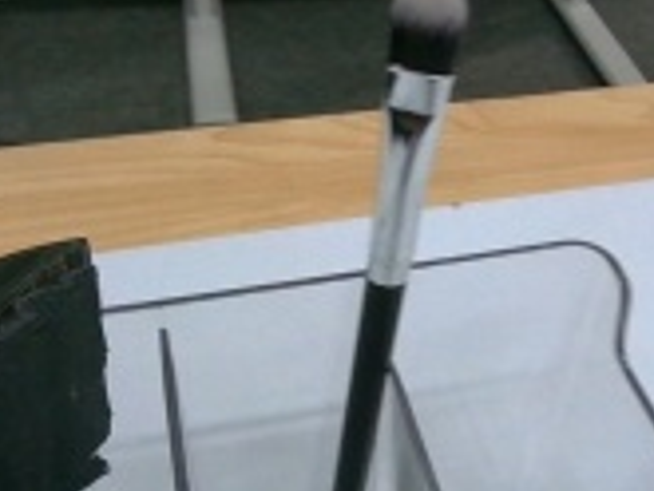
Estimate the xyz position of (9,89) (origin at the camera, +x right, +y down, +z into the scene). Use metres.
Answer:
(-0.549, -0.275, 1.589)

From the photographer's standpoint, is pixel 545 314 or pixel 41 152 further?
pixel 41 152

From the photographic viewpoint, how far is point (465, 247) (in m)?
0.312

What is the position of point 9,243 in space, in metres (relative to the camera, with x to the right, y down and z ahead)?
(-0.119, -0.001, 0.343)

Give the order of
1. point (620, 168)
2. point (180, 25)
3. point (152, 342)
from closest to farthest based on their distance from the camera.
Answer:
point (152, 342) < point (620, 168) < point (180, 25)

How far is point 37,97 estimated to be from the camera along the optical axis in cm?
157.7

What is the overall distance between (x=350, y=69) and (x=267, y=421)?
1.515 m

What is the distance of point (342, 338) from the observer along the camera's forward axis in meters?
0.168

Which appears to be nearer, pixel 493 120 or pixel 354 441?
pixel 354 441

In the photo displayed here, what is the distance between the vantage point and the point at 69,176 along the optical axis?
0.374 meters

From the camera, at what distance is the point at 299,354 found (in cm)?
16.8

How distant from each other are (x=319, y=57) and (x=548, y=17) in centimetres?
52.9

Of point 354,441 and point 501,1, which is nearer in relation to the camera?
point 354,441

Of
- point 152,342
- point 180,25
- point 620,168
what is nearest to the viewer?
point 152,342

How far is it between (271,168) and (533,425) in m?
0.214

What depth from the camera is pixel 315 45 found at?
67.08 inches

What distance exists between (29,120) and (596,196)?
1347 millimetres

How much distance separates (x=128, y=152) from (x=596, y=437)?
26.9 centimetres

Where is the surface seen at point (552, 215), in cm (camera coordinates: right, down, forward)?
(8.8, -1.2, 32.7)

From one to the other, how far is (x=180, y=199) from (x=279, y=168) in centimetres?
4.5

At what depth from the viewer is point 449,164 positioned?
37.9 centimetres

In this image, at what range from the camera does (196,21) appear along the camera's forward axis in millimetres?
1641

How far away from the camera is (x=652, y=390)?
0.264m
